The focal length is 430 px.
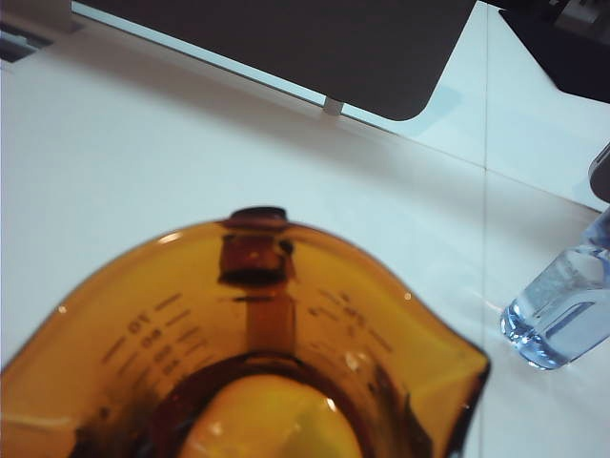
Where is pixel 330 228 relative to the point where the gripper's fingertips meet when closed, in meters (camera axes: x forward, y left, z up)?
(0.301, -0.027, 0.036)

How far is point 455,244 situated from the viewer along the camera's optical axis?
1.384 feet

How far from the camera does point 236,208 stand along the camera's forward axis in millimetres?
385

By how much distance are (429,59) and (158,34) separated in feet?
1.135

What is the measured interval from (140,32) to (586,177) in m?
0.607

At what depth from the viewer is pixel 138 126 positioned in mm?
430

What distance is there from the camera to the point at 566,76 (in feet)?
2.642

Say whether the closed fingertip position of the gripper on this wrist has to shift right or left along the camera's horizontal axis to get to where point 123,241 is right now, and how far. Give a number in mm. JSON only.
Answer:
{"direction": "left", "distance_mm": 134}

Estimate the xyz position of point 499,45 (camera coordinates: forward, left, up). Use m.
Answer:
(0.844, -0.367, 0.353)

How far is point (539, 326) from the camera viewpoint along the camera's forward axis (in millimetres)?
332

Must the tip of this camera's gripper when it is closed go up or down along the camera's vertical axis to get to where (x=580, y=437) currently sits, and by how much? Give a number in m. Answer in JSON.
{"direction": "down", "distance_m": 0.115}

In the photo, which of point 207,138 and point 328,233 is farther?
point 207,138

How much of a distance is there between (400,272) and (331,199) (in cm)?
9.9

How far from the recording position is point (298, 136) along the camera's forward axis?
19.01 inches

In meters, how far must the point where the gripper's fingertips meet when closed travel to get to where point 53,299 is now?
0.251

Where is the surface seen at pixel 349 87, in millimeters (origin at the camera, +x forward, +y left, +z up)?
(493, -44, 159)

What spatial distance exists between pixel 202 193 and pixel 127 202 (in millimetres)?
63

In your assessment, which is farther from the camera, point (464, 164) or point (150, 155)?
point (464, 164)

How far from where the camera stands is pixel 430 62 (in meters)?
0.450

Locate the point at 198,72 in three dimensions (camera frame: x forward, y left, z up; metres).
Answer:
(0.524, 0.135, 0.187)

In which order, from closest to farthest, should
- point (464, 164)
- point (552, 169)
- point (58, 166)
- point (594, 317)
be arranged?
1. point (594, 317)
2. point (58, 166)
3. point (464, 164)
4. point (552, 169)

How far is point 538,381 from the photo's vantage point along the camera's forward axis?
338 mm

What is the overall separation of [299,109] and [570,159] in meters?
0.380

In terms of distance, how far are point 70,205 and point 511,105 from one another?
0.620 metres

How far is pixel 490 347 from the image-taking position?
0.348 m

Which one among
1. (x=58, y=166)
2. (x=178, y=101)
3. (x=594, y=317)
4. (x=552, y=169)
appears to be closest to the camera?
(x=594, y=317)

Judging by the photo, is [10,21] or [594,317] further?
[10,21]
